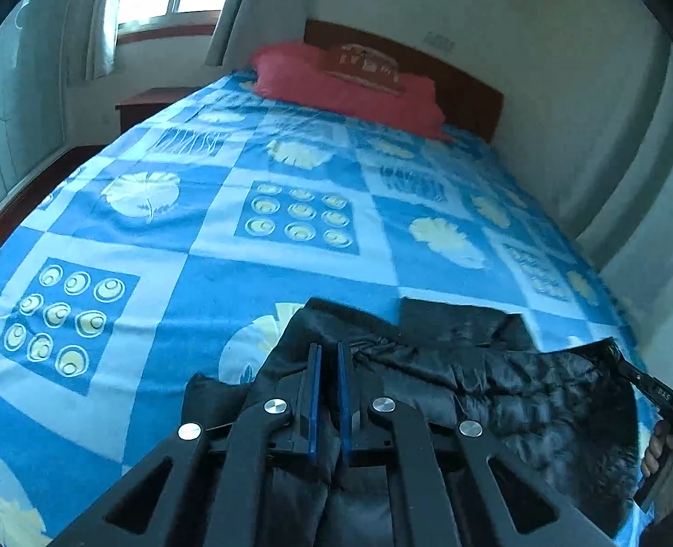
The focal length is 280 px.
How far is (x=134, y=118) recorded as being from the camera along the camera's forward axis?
3.020 feet

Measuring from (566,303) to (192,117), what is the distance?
99.7 cm

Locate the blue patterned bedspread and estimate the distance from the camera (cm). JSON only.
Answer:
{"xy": [281, 272], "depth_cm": 29.5}

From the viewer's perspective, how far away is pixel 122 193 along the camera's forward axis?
1.037 feet

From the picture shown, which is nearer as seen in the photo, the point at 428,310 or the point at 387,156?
the point at 428,310

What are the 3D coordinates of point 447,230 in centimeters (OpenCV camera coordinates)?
(19.7, -7.7, 46.9)

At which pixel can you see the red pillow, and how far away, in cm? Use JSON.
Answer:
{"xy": [349, 86], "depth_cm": 89.5}

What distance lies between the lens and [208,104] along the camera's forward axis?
67.2 cm

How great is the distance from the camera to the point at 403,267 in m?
0.363

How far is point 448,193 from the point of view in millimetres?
602

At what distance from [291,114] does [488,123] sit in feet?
4.019

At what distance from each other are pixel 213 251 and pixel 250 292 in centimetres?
7.5

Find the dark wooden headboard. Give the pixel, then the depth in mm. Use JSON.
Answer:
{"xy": [454, 81], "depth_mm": 1162}

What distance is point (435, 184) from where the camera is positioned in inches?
24.33

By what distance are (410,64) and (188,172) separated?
1309 millimetres

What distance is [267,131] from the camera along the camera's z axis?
0.594 m

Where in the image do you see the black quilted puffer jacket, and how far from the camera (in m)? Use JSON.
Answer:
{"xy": [531, 386], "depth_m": 0.223}

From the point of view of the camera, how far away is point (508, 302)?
0.377m

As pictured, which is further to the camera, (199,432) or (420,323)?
(420,323)

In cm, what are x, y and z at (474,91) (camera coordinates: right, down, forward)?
(78.3, -103.0, 118.6)

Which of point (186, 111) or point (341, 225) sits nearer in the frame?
point (341, 225)
